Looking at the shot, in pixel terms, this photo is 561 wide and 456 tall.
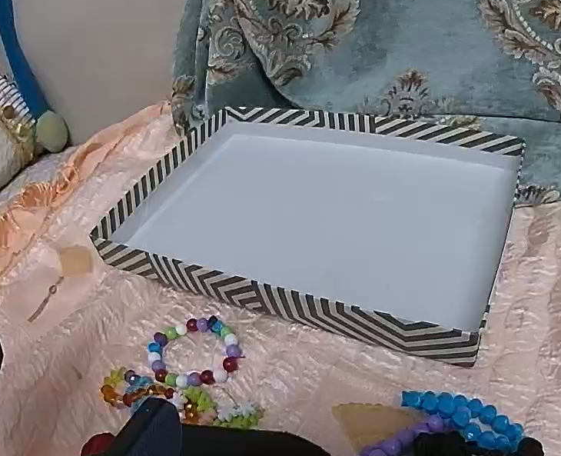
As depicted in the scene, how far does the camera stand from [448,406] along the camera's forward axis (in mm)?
222

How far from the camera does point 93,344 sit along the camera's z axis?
343 mm

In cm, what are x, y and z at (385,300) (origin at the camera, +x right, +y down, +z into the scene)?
(7.2, 5.0, 31.8)

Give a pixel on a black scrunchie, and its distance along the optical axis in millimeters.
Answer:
(481,455), 173 millimeters

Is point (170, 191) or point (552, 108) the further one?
point (170, 191)

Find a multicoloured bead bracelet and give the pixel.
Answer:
(197, 359)

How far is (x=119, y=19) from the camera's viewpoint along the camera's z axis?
2.139ft

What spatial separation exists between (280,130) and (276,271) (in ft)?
0.65

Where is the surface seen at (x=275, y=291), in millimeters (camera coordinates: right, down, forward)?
(-3, 40, 300)

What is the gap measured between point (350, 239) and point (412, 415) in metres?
0.16

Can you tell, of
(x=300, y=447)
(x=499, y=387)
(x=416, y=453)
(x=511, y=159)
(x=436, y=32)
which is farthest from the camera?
(x=436, y=32)

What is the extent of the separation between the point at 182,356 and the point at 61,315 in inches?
6.28

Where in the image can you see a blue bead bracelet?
(466,421)

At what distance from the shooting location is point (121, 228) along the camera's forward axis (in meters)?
0.43

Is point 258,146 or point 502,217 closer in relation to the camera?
point 502,217

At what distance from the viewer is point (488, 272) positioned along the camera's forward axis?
1.028 feet

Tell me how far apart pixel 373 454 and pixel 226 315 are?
170mm

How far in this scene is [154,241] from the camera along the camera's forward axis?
427 mm

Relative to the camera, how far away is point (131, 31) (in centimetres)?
65.6

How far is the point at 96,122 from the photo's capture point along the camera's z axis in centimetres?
79.0
